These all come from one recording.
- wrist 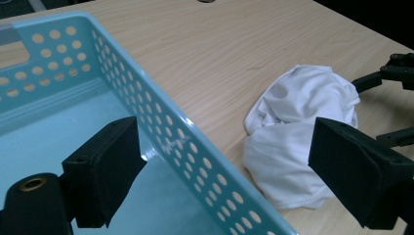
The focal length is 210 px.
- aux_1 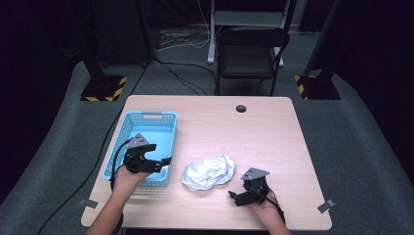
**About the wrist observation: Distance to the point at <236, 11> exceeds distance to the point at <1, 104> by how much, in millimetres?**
The gap is 222 millimetres.

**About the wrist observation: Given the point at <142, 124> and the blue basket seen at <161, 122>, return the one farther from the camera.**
The point at <142, 124> is further.

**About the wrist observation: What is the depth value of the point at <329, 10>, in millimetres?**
508 millimetres or so.

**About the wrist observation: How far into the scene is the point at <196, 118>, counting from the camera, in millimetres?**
About 258 millimetres from the camera.

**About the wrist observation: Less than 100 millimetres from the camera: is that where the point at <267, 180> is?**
no

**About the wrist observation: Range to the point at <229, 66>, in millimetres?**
It's roughly 327 millimetres from the lens.

